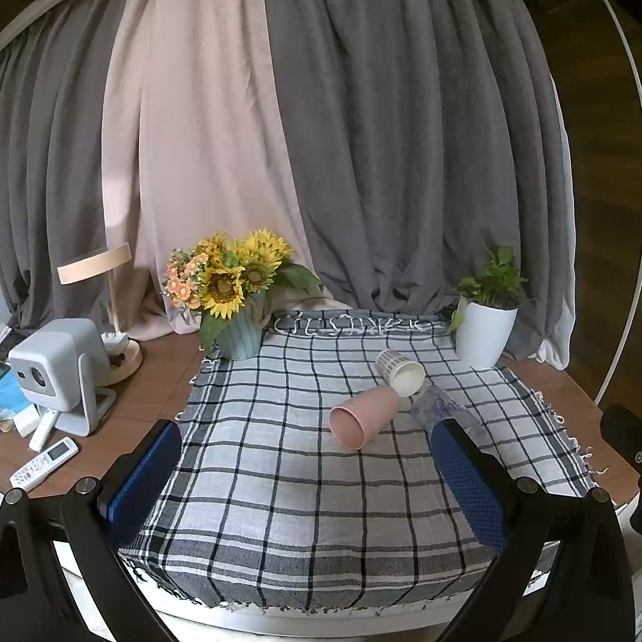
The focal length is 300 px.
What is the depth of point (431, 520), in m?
0.306
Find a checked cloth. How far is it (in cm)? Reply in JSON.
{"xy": [266, 513], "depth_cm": 33.3}
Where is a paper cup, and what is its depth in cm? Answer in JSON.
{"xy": [404, 373], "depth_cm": 51.9}
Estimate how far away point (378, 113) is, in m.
0.503
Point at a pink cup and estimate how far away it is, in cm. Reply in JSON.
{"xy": [365, 424], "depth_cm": 40.2}
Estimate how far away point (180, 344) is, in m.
0.730
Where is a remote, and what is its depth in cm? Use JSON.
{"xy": [61, 451], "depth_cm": 36.9}
